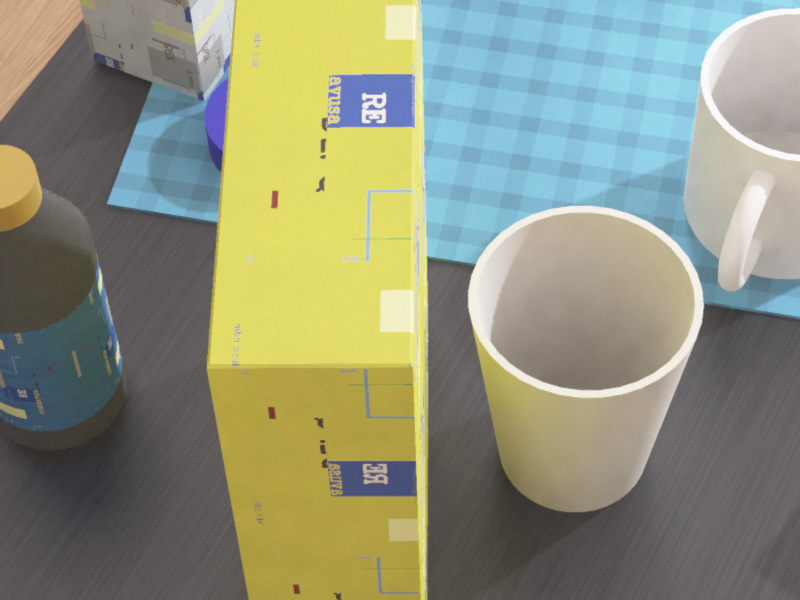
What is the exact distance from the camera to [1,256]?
2.483ft

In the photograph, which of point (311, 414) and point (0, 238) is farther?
point (0, 238)

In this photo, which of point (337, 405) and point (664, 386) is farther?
point (664, 386)

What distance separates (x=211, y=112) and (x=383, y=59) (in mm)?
333

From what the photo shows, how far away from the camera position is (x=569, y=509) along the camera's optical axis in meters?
0.823

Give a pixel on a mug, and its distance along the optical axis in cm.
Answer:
[744, 168], 83.8 cm

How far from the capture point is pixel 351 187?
572 millimetres

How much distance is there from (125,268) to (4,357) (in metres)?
0.117

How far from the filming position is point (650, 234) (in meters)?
0.774

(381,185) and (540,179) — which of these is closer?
(381,185)

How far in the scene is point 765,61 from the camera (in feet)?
2.917

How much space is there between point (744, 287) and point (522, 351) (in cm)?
11.7

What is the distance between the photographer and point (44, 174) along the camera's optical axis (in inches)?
36.66

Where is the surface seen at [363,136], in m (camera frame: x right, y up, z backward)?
(-0.010, 0.046, -0.583)

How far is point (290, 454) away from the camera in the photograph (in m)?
0.575

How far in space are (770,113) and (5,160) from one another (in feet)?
1.152

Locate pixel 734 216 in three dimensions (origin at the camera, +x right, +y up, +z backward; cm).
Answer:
(13.3, 3.3, -82.4)

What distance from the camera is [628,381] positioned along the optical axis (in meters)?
0.836
